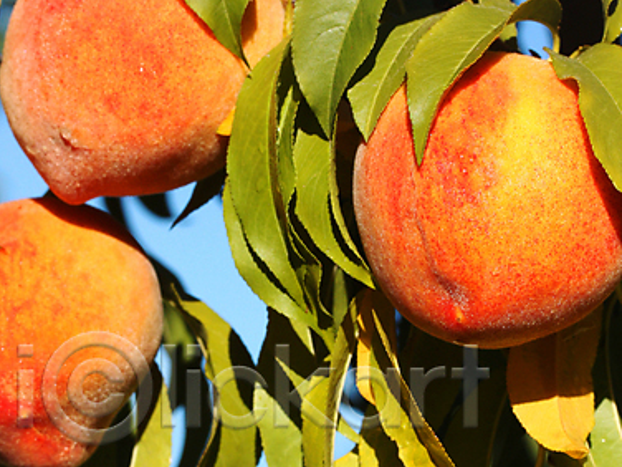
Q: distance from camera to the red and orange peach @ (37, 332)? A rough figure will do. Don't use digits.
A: Thirty-four centimetres.
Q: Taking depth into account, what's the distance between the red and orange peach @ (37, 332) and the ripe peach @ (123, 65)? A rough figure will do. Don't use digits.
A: Eight centimetres.
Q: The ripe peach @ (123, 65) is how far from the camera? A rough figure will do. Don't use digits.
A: Thirty-one centimetres.
